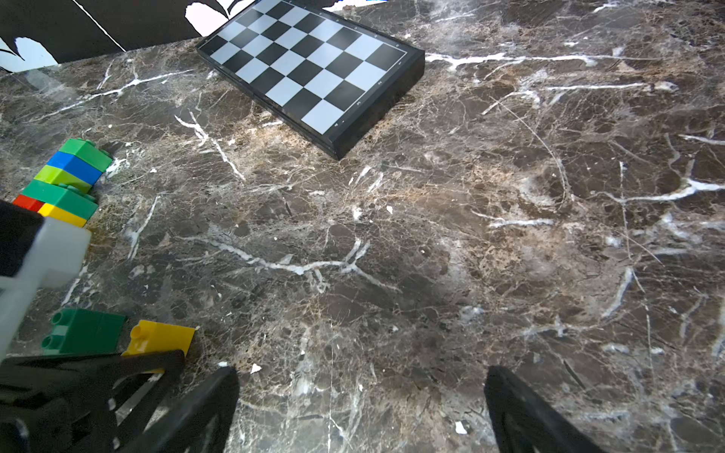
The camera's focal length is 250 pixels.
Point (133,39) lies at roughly 46.1 centimetres from the camera.
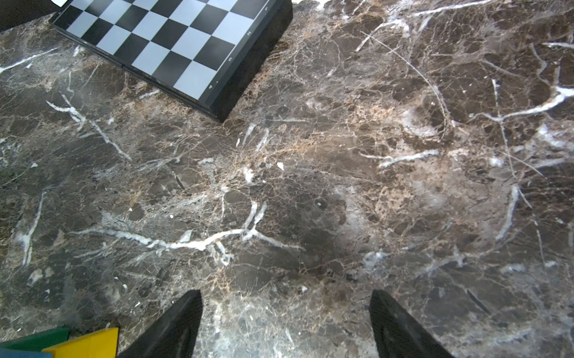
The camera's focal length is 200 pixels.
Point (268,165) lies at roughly 18.7 centimetres from the camera.
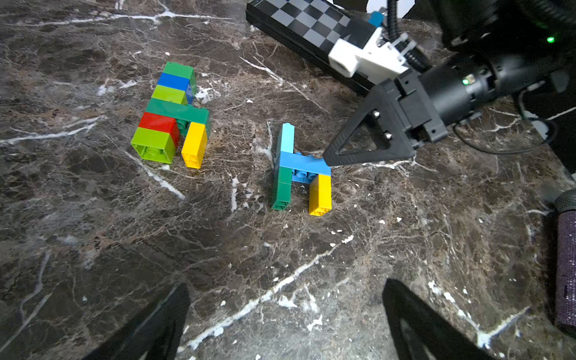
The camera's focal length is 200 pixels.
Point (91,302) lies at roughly 17.2 centimetres from the camera.
